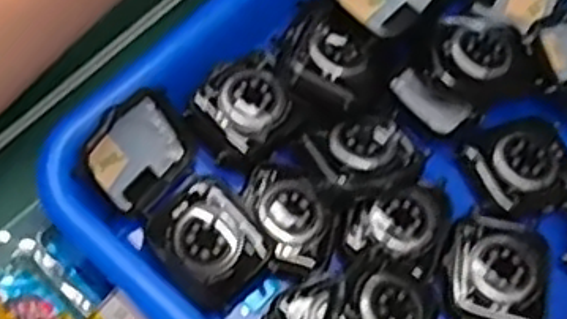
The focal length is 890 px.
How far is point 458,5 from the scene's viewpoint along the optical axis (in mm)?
385

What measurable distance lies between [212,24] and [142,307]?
11.1cm

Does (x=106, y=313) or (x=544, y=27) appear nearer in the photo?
(x=106, y=313)

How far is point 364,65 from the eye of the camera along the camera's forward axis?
34.6 cm

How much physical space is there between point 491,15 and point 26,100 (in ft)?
0.653

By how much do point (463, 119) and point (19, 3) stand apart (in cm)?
17.6

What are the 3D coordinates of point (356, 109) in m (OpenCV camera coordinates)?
(0.027, -0.019, 0.337)

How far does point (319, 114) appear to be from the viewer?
33.8cm

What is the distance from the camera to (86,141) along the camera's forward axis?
0.309m

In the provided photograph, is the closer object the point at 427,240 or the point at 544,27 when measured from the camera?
the point at 427,240

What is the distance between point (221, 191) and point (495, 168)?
0.106m

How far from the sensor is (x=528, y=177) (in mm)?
348

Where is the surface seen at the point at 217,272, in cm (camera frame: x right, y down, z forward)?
(-2.3, 3.9, 30.9)

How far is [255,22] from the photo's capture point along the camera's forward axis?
0.353 meters

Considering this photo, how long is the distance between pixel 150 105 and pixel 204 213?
46 millimetres

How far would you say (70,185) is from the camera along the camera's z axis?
0.307 metres

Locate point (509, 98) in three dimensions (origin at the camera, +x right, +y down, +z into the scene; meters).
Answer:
(0.089, -0.024, 0.365)

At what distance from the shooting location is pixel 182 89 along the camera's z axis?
1.093ft

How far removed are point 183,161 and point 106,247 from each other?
0.049 meters

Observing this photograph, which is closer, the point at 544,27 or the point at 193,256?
the point at 193,256

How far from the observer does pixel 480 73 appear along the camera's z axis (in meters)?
0.353
